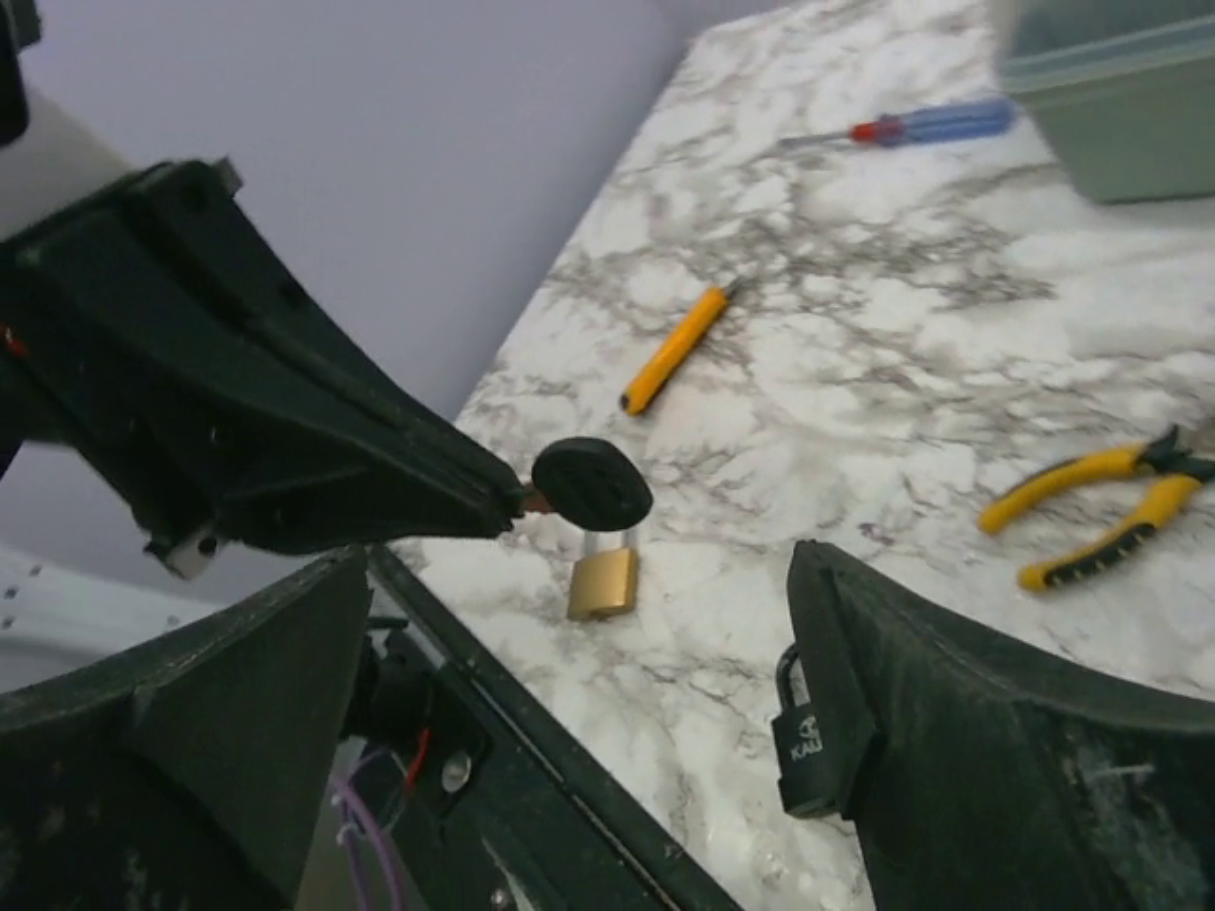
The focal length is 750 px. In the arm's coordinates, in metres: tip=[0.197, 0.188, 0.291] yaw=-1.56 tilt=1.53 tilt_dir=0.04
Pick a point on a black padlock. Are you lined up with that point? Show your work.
Black padlock: at (807, 796)
Going straight down, the gripper lands at: (1023, 798)
Error right in the picture ~ -0.087 m
Error up in the picture ~ 0.010 m
Picture right, in the arm's axes = (cos(yaw), sin(yaw)) = (cos(-1.56), sin(-1.56)) = (0.011, -1.000)
Picture up, in the arm's axes = (-sin(yaw), cos(yaw)) = (1.000, 0.011)
Move = error right * picture right + error up * picture up = -0.087 * (0.011, -1.000) + 0.010 * (1.000, 0.011) = (0.009, 0.087) m
Goal = tip + move = (0.197, 0.188) + (0.009, 0.087) = (0.206, 0.275) m
Length of the move = sqrt(0.009**2 + 0.087**2) = 0.087 m
Lined up (within 0.02 m)? 0.087 >= 0.02, so no
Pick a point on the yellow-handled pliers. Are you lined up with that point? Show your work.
Yellow-handled pliers: at (1166, 456)
Going straight down, the gripper lands at: (1023, 798)
Error right in the picture ~ 0.108 m
Error up in the picture ~ 0.126 m
Picture right, in the arm's axes = (cos(yaw), sin(yaw)) = (cos(-1.56), sin(-1.56)) = (0.011, -1.000)
Picture up, in the arm's axes = (-sin(yaw), cos(yaw)) = (1.000, 0.011)
Move = error right * picture right + error up * picture up = 0.108 * (0.011, -1.000) + 0.126 * (1.000, 0.011) = (0.127, -0.107) m
Goal = tip + move = (0.197, 0.188) + (0.127, -0.107) = (0.324, 0.081) m
Length of the move = sqrt(0.127**2 + (-0.107)**2) = 0.166 m
Lined up (within 0.02 m)? 0.166 >= 0.02, so no
